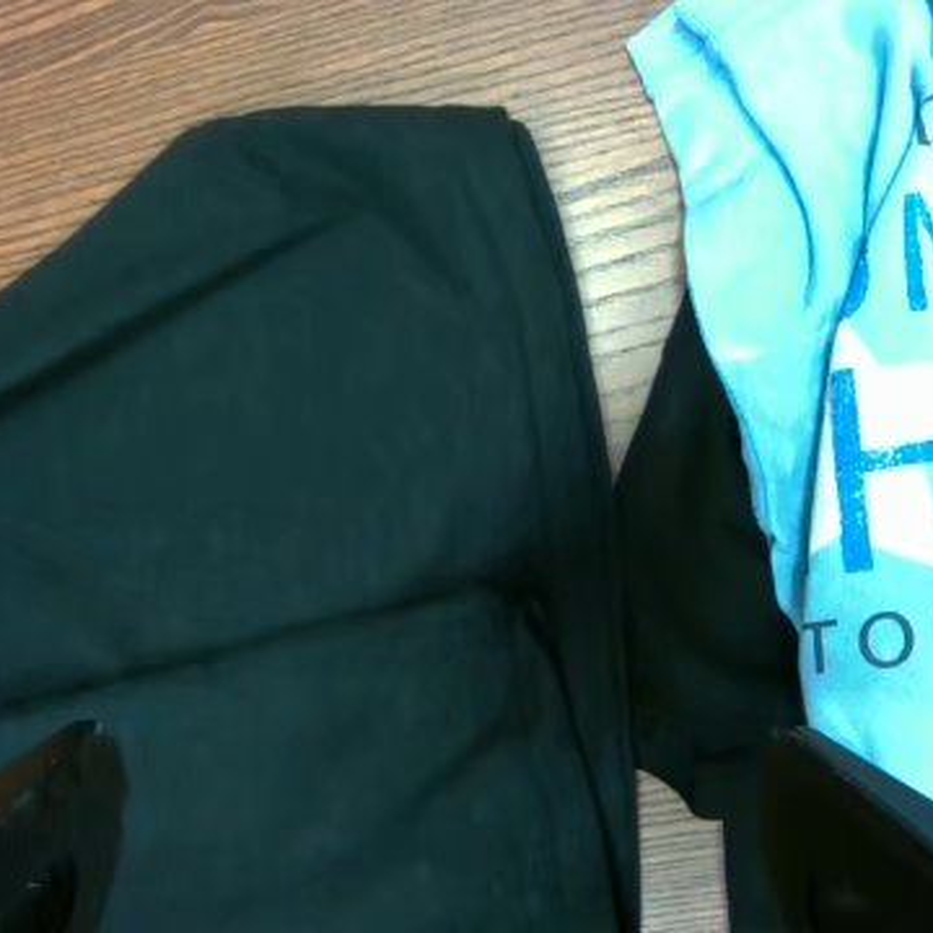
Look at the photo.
### tcp to the black cloth at (714,636) along the approach axis, how far
(in inches) Format: JSON
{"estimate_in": 5.7}

### How far laterally do the gripper fingers have to travel to be aligned with the black cloth at (714,636)? (in inches) Format: JSON Count right as positive.
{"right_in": 3.3}

